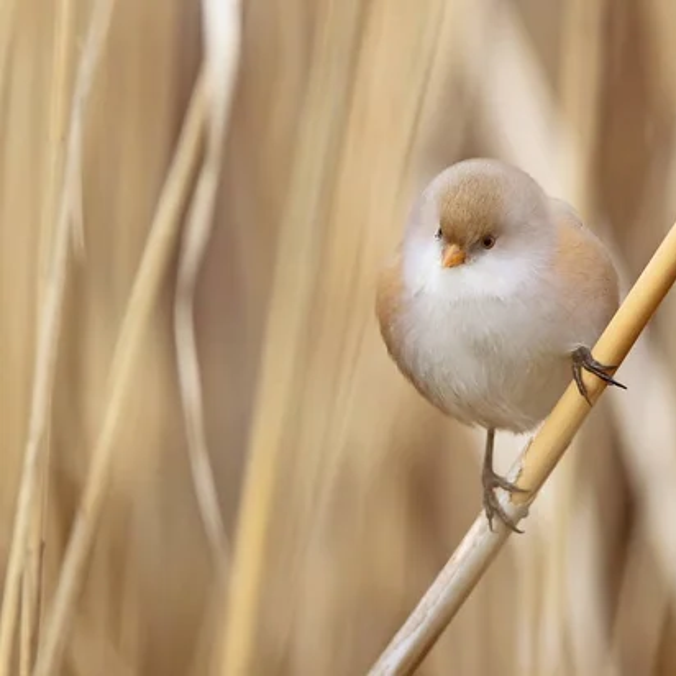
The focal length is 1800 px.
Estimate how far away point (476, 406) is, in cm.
41.1
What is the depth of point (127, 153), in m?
0.51
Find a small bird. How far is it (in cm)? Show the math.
Position in the image: (494, 302)
Endpoints: (484, 161), (514, 529)
Apparent size = sqrt((514 - 484)^2 + (529 - 161)^2) = 369 px
Physical size: about 8.2 cm
Depth = focal length * physical size / apparent size = 1800 * 8.2 / 369 = 40.0 cm
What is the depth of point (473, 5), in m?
0.47
